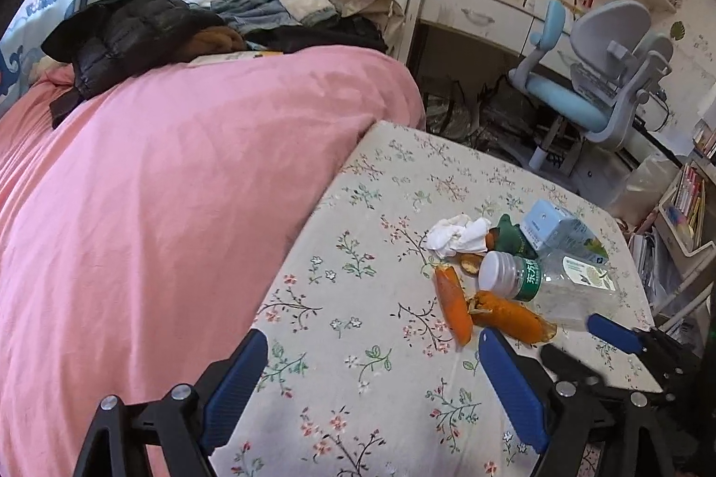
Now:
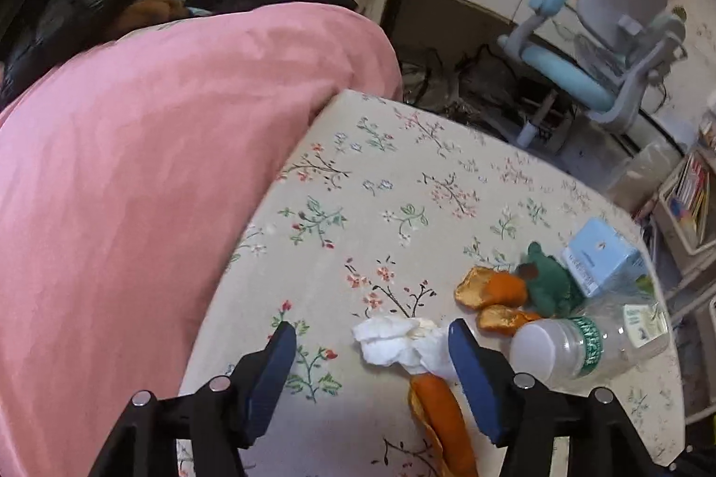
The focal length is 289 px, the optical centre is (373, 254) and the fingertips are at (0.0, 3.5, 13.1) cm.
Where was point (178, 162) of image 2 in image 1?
[283, 154]
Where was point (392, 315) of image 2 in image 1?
[406, 244]
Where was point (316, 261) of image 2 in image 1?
[364, 214]
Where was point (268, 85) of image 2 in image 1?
[332, 115]
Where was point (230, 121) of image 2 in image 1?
[312, 135]
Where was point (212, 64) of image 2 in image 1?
[294, 98]
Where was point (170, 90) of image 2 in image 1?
[269, 111]
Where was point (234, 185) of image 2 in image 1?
[317, 171]
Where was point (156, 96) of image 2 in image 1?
[261, 114]
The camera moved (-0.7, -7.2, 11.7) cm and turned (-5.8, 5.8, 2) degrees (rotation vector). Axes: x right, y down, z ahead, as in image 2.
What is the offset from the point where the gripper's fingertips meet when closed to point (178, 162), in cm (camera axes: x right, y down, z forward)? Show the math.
In image 1: (283, 154)
Lens distortion: too large to triangulate
Depth by eye ≈ 13.7 cm
Right of the camera ≈ -11.6 cm
Down from the camera ≈ -5.5 cm
From the fingertips = (right, down, depth) − fingertips = (-11.6, -5.5, 13.7) − (0.0, 3.5, 13.1) = (-11.6, -9.0, 0.6) cm
If I closed now, would that point be between the fingertips? no
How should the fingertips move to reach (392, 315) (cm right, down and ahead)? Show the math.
In image 1: (406, 244)
Lens distortion: small
Without the rotation = (406, 244) rotated by (5.8, -5.8, -2) degrees = (376, 214)
Parallax in y = 214 − 315 = -101 px
Pixels from centre = 214 − 254 = -40 px
Depth = (focal length × move down − pixels from centre × move ahead) / parallax = (289 × (-7.2) − (-40) × 11.7) / (-101) = (-2080.8 − (-468)) / (-101) = -1612.8 / (-101) = 16.0 cm
Right of the camera = (x − centre x) × depth / focal length = (392 − 373) × 16.0 / 289 = 1.1 cm
Down from the camera = (y − centre y) × depth / focal length = (315 − 254) × 16.0 / 289 = 3.4 cm
From the fingertips = (right, down, depth) − fingertips = (1.1, 3.4, 16.0) − (0.0, 3.5, 13.1) = (1.1, -0.1, 2.9) cm
If I closed now, would that point be between the fingertips? no
